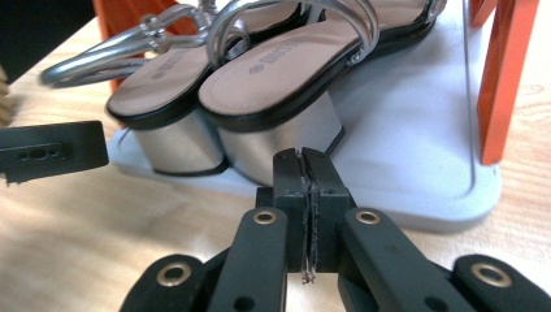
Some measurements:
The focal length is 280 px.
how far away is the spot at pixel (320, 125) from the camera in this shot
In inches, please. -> 5.1 inches
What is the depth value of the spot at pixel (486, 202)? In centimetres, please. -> 11.4 centimetres
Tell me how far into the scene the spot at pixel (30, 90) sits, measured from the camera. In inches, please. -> 13.5 inches
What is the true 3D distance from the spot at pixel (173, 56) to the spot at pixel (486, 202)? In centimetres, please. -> 16.4 centimetres
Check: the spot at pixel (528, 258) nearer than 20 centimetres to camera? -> yes
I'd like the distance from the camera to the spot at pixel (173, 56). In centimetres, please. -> 15.4 centimetres
